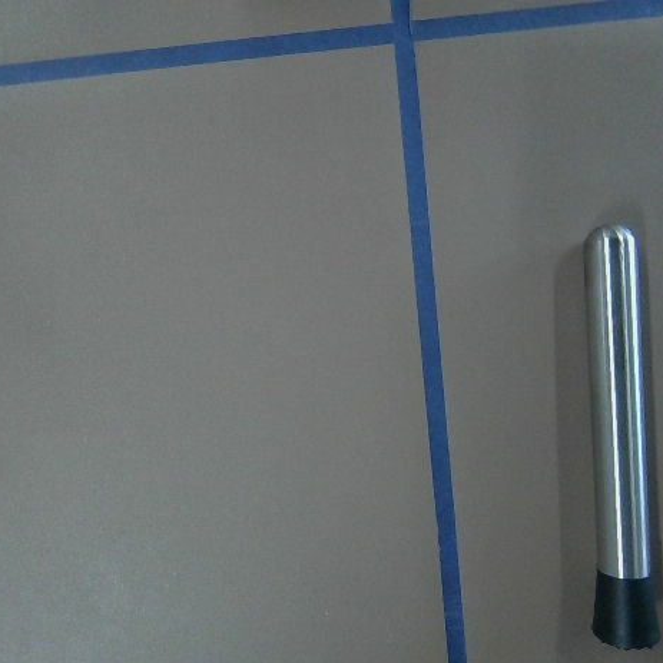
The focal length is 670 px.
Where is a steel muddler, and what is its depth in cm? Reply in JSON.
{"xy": [619, 431], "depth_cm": 32.6}
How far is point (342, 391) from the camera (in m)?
0.344
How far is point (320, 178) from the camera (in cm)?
33.5
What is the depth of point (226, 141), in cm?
33.3
